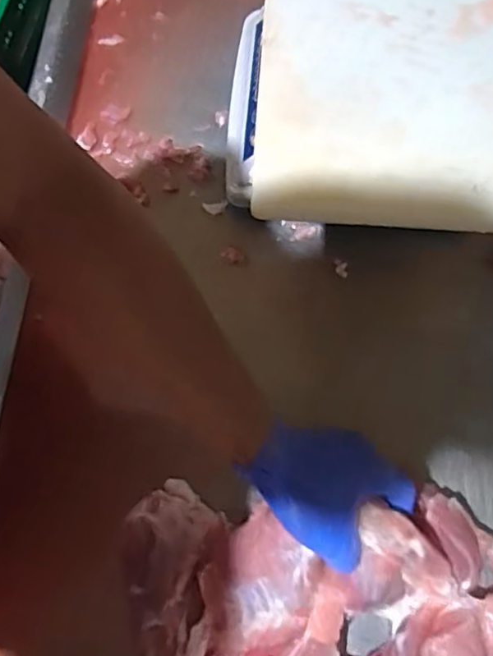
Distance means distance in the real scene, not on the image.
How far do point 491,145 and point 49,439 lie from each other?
1.563ft

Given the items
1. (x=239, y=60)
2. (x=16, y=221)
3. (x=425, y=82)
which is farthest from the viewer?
(x=239, y=60)

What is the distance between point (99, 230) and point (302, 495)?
22.0cm

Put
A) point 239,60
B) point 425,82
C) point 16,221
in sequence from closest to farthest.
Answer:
1. point 16,221
2. point 425,82
3. point 239,60

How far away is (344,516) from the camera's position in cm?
42.2

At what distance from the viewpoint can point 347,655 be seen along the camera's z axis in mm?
511

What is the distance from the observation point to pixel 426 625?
19.24 inches

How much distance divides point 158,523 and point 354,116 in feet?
1.186

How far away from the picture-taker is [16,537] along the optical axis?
57.4cm

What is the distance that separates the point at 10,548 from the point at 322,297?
1.190ft

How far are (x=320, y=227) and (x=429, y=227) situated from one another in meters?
0.178

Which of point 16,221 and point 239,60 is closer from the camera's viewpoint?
point 16,221

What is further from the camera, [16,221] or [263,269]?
[263,269]

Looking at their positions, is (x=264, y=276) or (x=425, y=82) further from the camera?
(x=264, y=276)

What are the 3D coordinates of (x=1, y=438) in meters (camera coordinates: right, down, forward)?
(-0.229, 0.095, 0.583)

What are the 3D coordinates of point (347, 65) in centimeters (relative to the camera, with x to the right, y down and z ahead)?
(8.1, -20.9, 42.0)

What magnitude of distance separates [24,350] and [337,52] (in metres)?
0.404

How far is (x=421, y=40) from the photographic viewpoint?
426 mm

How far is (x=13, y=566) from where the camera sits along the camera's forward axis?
22.37 inches

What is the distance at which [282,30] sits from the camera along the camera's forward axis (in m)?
0.422

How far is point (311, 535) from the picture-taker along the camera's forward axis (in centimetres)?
41.7

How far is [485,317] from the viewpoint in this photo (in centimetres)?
56.6

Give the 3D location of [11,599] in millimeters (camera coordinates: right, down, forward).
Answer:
(-200, 224, 560)
